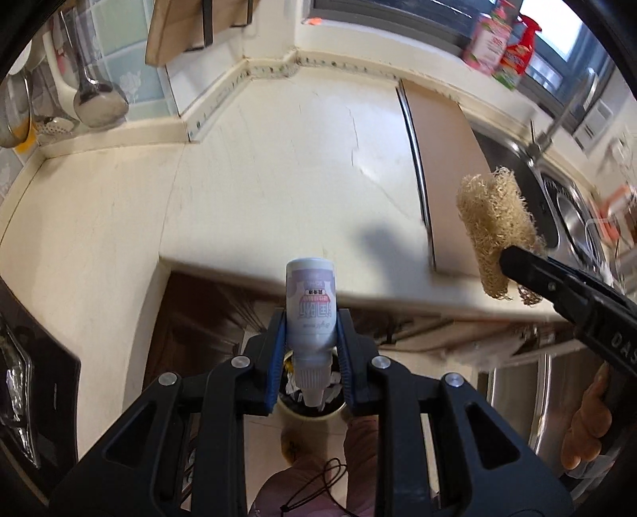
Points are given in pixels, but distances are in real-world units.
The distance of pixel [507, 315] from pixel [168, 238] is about 18.4 in.
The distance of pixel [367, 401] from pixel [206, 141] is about 16.5 in.
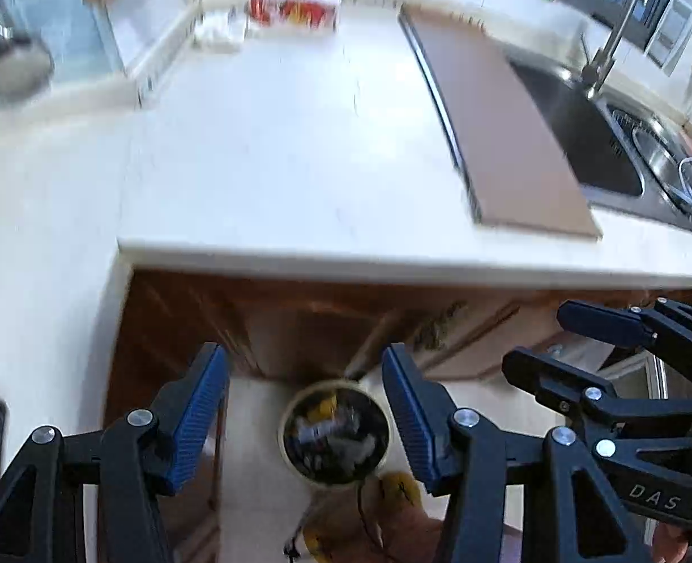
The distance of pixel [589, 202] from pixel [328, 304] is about 14.2 in.
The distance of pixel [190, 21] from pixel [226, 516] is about 48.1 in.
